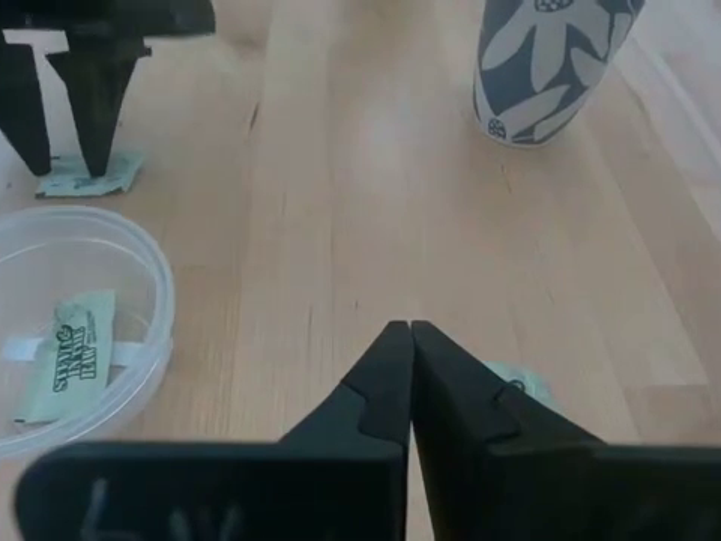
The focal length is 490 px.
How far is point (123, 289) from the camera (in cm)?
23.5
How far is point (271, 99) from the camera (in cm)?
34.5
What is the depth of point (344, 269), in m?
0.266
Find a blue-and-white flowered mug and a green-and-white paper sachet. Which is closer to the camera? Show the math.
Blue-and-white flowered mug: pixel (550, 39), depth ≈ 25.9 cm
Green-and-white paper sachet: pixel (72, 361), depth ≈ 21.7 cm
Depths: 21.7 < 25.9
Closer: green-and-white paper sachet
